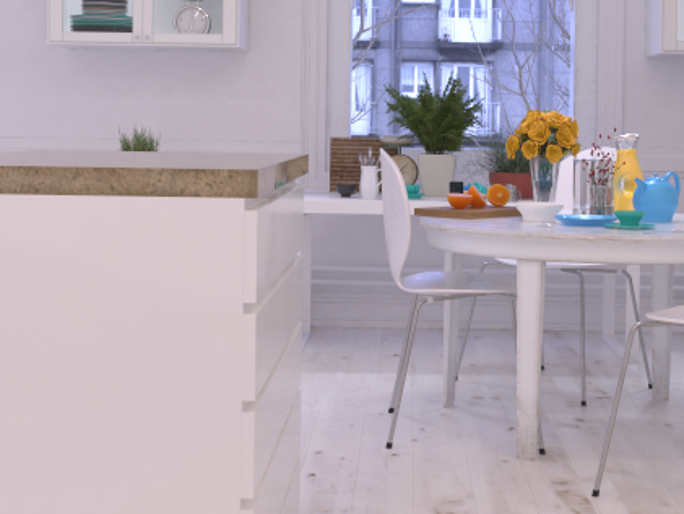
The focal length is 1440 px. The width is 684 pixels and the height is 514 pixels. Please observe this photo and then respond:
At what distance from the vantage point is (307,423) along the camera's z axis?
4.45 metres

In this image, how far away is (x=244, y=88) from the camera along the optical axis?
6530mm

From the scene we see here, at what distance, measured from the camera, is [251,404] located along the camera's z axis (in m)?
2.39

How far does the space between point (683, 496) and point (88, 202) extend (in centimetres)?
195

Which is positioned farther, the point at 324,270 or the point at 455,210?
the point at 324,270

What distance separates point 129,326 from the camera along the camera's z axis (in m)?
2.31

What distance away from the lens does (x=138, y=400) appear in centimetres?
232

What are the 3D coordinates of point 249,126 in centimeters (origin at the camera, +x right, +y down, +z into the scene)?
(-42, -60, 655)

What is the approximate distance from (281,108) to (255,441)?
429 cm

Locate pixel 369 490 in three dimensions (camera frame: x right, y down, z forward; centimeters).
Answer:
(7, 58, 366)

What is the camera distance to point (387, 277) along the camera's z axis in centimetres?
658

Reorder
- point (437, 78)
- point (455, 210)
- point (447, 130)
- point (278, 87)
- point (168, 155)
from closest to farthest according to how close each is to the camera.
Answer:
point (168, 155) → point (455, 210) → point (447, 130) → point (278, 87) → point (437, 78)

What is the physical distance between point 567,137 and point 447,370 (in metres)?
0.85

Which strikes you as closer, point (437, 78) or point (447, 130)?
point (447, 130)

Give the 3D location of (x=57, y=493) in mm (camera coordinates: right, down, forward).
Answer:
(-451, 373, 2344)

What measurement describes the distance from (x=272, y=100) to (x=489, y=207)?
2.13m

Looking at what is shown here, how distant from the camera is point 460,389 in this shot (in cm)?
504

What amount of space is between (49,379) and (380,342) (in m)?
3.82

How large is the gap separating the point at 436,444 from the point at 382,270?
238 cm

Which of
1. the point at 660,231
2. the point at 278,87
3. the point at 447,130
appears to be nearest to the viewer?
the point at 660,231

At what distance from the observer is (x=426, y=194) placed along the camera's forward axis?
5968 mm

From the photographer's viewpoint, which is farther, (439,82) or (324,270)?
(439,82)

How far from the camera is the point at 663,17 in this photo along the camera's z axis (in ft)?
19.8
